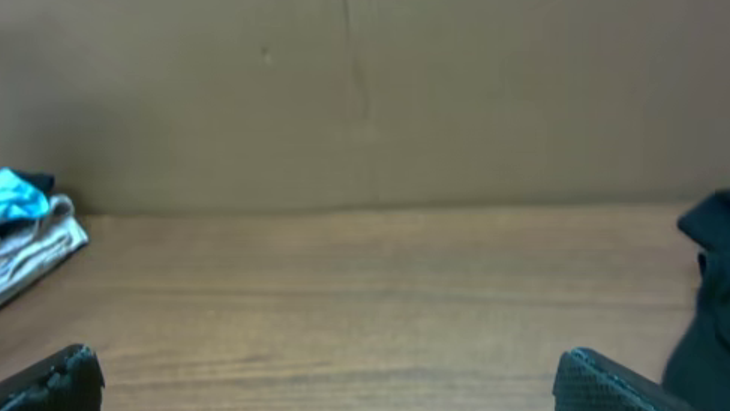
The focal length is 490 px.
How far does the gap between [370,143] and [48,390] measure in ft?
1.807

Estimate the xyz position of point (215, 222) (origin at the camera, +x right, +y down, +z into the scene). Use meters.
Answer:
(-0.220, 0.025, 0.699)

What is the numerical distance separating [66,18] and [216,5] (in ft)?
0.650

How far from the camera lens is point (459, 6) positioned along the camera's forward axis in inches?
19.53

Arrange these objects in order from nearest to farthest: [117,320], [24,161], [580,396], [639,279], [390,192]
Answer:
[580,396] → [639,279] → [117,320] → [390,192] → [24,161]

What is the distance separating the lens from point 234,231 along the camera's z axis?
2.209ft

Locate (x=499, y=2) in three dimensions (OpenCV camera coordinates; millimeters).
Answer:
(133, -202, 489)

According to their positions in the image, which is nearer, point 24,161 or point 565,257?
point 565,257

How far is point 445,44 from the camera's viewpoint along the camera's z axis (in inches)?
20.57

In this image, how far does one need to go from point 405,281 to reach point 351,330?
0.294 feet

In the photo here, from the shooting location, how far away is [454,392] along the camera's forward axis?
42.4 centimetres

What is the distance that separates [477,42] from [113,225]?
0.592 m

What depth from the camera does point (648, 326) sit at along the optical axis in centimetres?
46.0

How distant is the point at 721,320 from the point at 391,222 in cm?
34.7

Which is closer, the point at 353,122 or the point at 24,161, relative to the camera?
the point at 353,122

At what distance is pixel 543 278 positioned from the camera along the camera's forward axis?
527 millimetres

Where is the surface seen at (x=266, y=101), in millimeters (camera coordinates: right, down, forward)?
(-122, -128, 588)

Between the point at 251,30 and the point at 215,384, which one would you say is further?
the point at 251,30

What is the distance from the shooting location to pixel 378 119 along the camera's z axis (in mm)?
588

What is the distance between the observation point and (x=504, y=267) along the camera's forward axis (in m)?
0.547

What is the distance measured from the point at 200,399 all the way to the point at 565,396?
0.424m

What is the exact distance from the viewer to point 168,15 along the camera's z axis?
530mm

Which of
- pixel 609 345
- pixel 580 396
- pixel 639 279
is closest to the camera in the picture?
pixel 580 396
